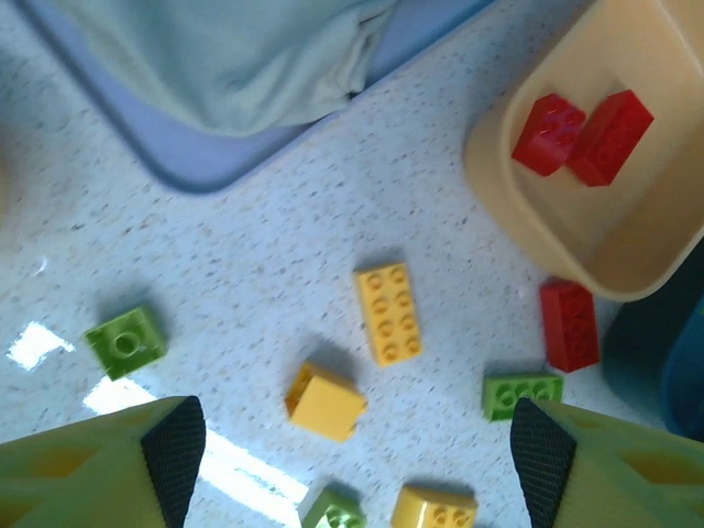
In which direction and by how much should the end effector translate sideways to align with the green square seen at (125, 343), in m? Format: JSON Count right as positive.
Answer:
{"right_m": -0.129}
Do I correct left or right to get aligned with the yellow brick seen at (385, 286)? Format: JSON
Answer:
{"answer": "right"}
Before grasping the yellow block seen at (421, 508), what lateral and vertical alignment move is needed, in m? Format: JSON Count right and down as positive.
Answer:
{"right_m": 0.046, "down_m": 0.217}
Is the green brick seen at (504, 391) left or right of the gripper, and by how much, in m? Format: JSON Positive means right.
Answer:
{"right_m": 0.109}
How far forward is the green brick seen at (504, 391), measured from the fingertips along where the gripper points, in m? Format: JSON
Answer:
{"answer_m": 0.174}
